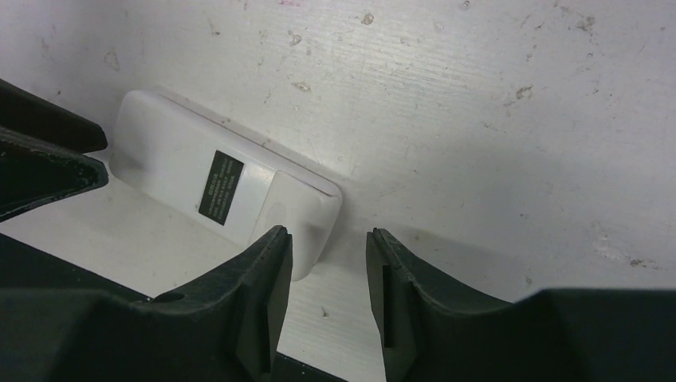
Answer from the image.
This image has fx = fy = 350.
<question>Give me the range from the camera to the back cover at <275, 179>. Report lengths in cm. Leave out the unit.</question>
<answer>17.1</answer>
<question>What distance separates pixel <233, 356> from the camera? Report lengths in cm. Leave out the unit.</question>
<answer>6.6</answer>
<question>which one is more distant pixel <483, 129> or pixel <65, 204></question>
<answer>pixel <65, 204></answer>
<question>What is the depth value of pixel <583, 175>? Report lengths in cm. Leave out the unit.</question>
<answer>15.0</answer>
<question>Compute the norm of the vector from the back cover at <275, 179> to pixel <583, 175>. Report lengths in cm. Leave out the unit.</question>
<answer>14.0</answer>
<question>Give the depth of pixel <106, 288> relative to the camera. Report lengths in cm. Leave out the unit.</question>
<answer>24.2</answer>
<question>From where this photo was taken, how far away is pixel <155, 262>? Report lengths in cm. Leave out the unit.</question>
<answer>22.5</answer>
